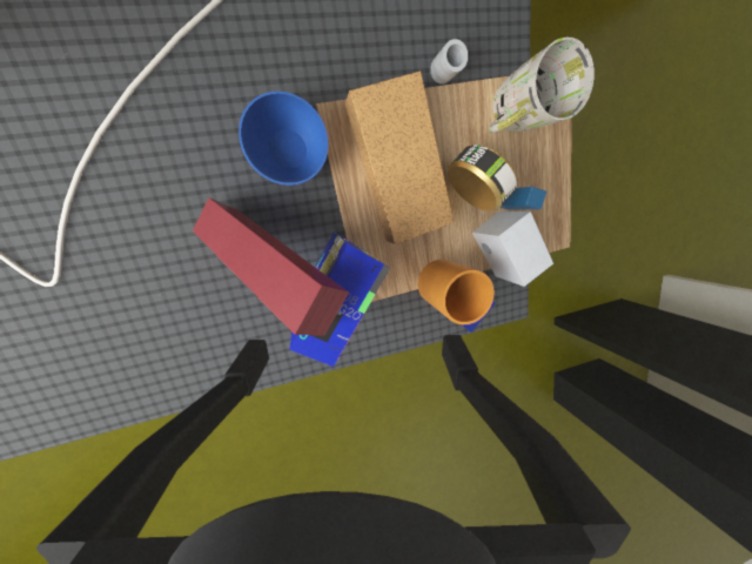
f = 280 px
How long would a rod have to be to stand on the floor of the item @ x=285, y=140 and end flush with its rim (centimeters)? 4.7 cm.
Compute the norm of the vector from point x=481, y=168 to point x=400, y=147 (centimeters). 9.7 cm.
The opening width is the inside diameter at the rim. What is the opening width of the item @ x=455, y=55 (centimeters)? 2.3 cm.
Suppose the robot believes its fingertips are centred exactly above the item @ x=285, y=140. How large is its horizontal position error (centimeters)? 15.0 cm.
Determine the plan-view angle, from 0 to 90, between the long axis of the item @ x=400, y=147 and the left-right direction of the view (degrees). 72°.
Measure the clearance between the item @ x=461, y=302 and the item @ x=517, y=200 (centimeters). 10.3 cm.
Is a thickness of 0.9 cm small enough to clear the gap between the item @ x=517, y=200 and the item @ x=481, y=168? Yes.
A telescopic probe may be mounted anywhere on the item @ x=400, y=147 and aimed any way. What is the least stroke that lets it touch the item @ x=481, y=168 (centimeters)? 1.4 cm.
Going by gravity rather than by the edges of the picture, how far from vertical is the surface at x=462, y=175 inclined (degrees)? 0°.
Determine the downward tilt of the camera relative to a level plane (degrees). 70°.
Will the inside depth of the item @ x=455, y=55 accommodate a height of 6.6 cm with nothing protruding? No.
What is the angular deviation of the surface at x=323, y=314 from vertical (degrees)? 50°.
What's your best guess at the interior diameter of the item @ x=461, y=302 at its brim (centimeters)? 6.5 cm.
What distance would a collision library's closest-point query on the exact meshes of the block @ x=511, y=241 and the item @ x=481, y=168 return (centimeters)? 2.6 cm.
